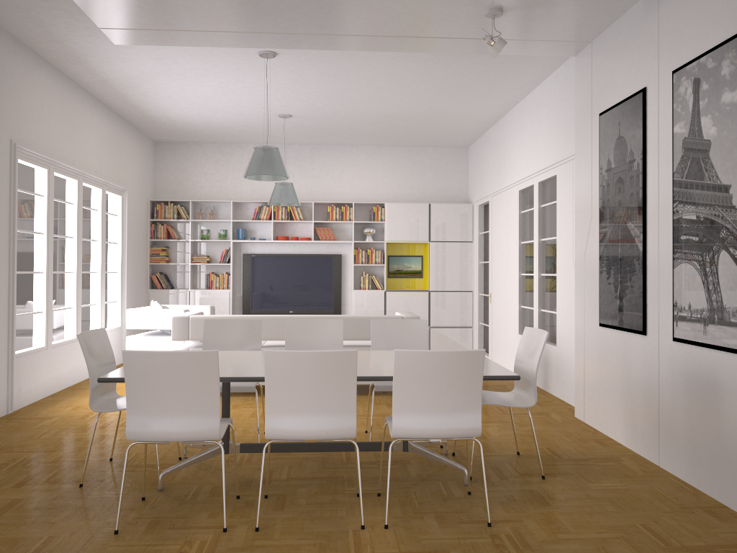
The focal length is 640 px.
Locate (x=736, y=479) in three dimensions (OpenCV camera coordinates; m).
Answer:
(2.04, 1.20, 3.54)

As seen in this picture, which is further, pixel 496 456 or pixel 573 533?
pixel 496 456

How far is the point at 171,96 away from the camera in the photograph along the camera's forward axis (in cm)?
799

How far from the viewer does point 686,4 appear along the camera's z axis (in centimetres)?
406

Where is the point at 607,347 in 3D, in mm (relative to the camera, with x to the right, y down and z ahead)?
(1944, 684, 5183)

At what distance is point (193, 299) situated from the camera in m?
10.4

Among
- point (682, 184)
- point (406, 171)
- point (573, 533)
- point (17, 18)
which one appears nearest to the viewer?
point (573, 533)

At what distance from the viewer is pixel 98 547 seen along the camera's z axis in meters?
3.05

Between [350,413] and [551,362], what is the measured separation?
13.8 feet

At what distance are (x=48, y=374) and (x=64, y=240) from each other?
1506mm

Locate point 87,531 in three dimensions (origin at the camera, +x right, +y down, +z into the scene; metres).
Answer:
(-1.42, 1.36, 3.23)

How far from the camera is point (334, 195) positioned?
432 inches

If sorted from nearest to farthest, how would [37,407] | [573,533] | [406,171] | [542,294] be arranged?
[573,533], [37,407], [542,294], [406,171]

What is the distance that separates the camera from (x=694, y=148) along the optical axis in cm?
394

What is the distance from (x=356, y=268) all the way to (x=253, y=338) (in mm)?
5779

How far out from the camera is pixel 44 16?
5.49 m

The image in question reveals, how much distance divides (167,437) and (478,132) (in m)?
7.84

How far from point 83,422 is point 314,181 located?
6.28 metres

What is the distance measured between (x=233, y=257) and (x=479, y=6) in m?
6.83

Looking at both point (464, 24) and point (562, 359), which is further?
point (562, 359)

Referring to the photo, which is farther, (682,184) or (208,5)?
(208,5)

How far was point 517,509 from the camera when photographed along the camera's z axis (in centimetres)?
356

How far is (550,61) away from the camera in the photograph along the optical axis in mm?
6585
